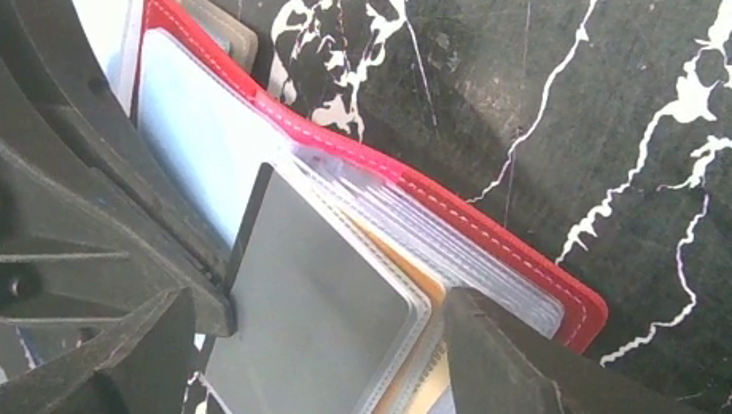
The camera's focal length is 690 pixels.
(1) Estimate depth: the point at <533, 29>.
A) 4.0 inches
B) 6.6 inches
Solution: B
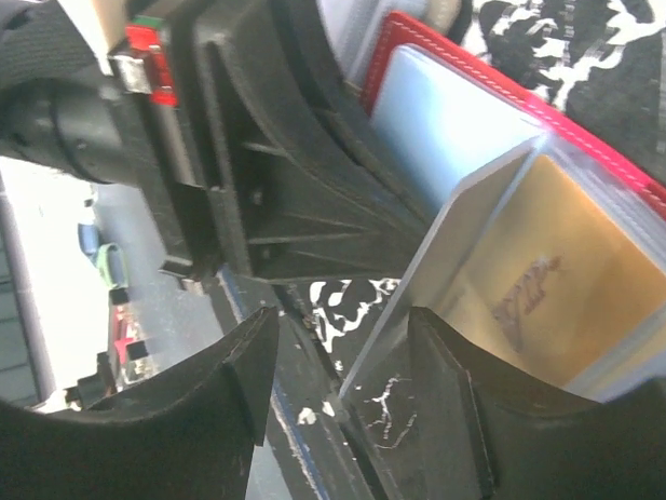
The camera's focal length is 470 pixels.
(2) Estimate depth: the point at <36, 312>.
A) 20.9 inches
B) 10.3 inches
C) 86.4 inches
D) 42.5 inches
Solution: C
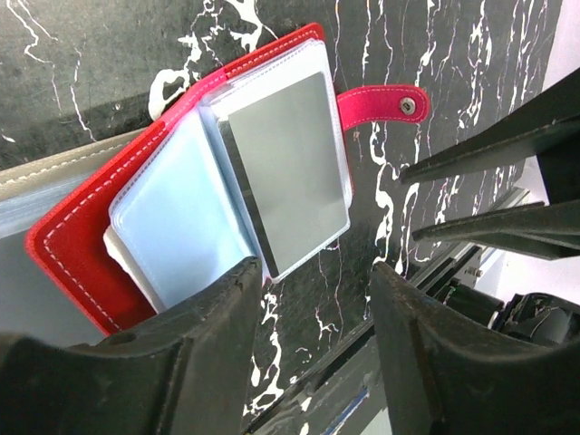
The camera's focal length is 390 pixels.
(3) Estimate depth: the point at <327, 329>.
A) 22.5 inches
B) 11.3 inches
Solution: B
